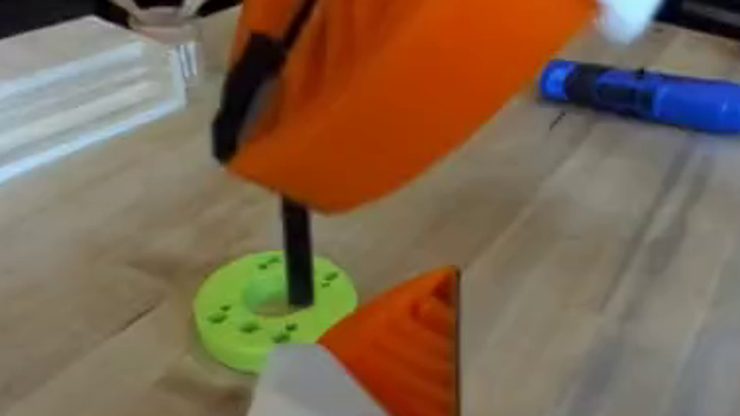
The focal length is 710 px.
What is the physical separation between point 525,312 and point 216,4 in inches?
75.09

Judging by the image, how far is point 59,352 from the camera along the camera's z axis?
1.326 ft

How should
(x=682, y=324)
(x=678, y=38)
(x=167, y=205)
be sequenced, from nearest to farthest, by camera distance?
(x=682, y=324)
(x=167, y=205)
(x=678, y=38)

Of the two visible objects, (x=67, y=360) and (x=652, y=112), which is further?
(x=652, y=112)

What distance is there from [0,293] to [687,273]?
0.432 m

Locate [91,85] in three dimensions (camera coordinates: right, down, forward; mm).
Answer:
(-218, -96, 605)

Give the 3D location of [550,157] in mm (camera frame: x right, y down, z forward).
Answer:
(153, -42, 596)

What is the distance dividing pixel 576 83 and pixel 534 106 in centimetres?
4.4

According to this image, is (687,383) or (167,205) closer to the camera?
(687,383)

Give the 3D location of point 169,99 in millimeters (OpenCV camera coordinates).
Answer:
(-170, -92, 647)

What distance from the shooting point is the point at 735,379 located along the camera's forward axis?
38.3 cm

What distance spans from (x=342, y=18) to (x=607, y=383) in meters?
0.331

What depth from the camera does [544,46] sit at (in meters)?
0.093

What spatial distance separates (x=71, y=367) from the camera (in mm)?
394

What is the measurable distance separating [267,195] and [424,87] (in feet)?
1.471

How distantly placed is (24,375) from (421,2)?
0.369m

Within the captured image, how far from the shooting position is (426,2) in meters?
0.091

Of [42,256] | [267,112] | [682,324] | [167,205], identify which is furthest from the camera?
[167,205]

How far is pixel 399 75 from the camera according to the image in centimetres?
9.7

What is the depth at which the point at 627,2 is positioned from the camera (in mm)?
89

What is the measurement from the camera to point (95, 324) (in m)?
0.422

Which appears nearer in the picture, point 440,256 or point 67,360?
point 67,360

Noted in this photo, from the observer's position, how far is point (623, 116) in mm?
664
